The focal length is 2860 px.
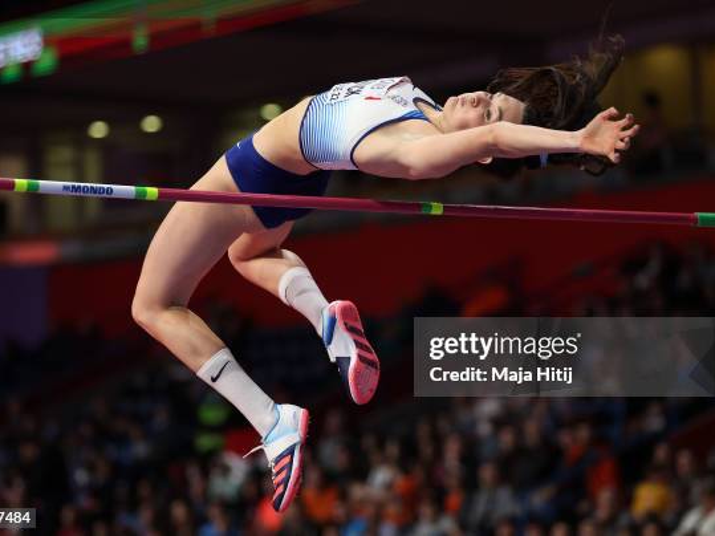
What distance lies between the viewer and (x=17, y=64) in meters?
31.8

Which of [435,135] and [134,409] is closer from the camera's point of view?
[435,135]

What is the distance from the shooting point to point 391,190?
33.0 meters

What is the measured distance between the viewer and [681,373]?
12.8 meters

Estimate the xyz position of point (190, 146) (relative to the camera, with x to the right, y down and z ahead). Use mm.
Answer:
(-2334, -1695, 39865)

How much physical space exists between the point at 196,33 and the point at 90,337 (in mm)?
8918

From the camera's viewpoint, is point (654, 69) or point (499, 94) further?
point (654, 69)

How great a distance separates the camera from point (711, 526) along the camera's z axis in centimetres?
1754

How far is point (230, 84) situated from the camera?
120 ft

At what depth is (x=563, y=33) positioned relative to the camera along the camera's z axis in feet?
104

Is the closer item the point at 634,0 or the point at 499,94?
the point at 499,94

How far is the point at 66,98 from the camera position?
37.6 m

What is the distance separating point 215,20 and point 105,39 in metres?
2.59

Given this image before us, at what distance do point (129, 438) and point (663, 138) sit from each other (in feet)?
20.6

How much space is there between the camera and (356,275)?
33672mm

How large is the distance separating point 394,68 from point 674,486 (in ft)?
53.4

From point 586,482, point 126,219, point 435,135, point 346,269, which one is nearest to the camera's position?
point 435,135

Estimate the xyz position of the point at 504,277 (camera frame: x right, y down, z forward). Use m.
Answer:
(1.56, 0.11, 30.26)

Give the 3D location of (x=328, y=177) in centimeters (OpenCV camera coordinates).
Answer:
(-11, -36, 1117)

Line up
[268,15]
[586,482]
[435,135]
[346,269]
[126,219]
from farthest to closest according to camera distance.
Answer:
[126,219] > [346,269] > [268,15] > [586,482] > [435,135]

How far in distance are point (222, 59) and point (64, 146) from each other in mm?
10416

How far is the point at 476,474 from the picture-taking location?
71.4ft

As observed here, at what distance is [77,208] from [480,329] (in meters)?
29.6
